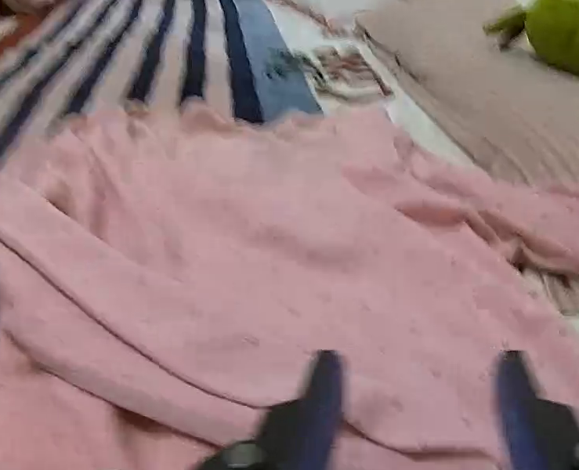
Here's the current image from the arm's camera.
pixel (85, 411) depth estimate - 0.198 m.
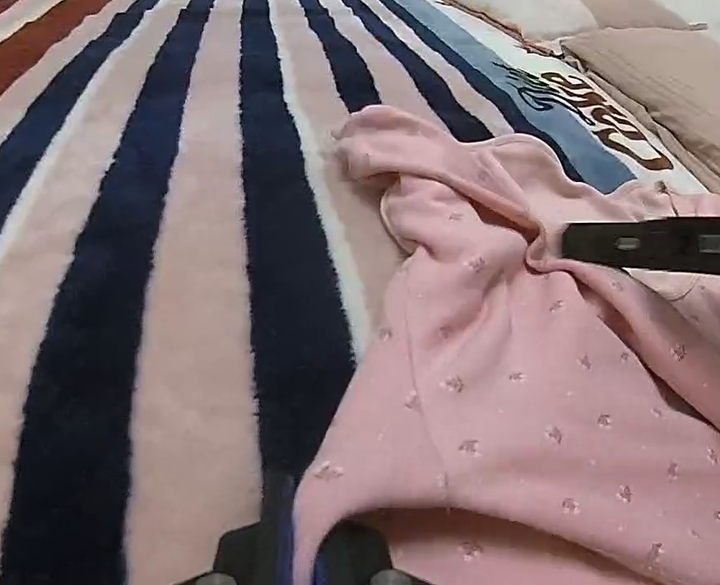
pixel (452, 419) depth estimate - 0.137 m.
